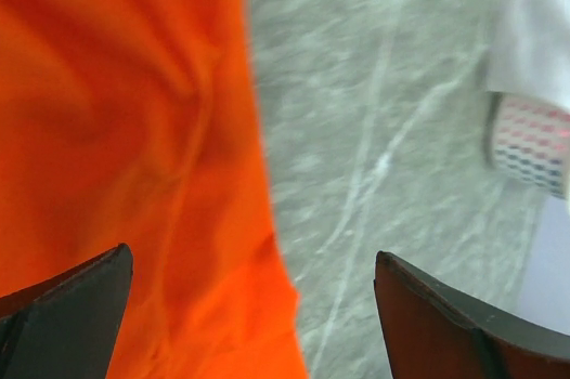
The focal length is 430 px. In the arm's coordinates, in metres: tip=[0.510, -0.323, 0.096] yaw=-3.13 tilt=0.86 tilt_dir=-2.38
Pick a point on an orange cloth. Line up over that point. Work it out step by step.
Orange cloth: pixel (90, 118)
Where the gripper would land: (170, 213)
Error right in the image ≈ -0.027 m
Error up in the image ≈ 0.044 m
Image right, in the arm's axes = (cos(yaw), sin(yaw)) = (cos(-3.13), sin(-3.13)) = (-1.000, -0.012)
Image up, in the arm's axes = (-sin(yaw), cos(yaw)) = (0.012, -1.000)
Move = error right × image right + error up × image up = -0.027 × (-1.000, -0.012) + 0.044 × (0.012, -1.000) = (0.028, -0.044) m
Goal = tip + move = (0.510, -0.323) + (0.028, -0.044) = (0.538, -0.367) m
Distance to move = √(0.028² + (-0.044)²) = 0.052 m
Lined up already (within 0.02 m)? 0.052 ≥ 0.02, so no
